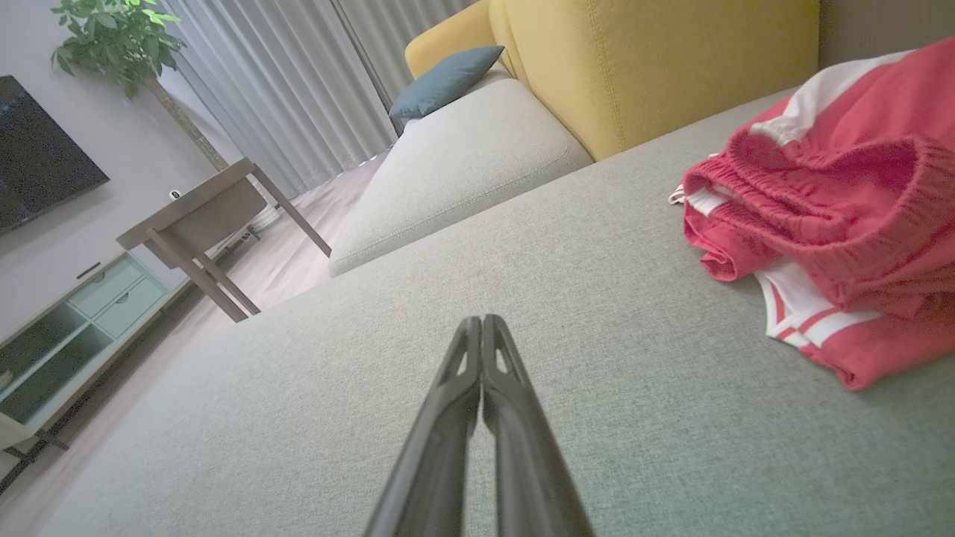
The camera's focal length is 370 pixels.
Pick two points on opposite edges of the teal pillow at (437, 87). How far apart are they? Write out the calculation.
Physical span ≈ 61.9 cm
Edges: (391, 121), (497, 45)
Apparent span = √((497 − 391)² + (121 − 45)²) = 130 px
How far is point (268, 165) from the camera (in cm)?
377.0
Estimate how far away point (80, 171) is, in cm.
214.8
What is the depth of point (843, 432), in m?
0.146
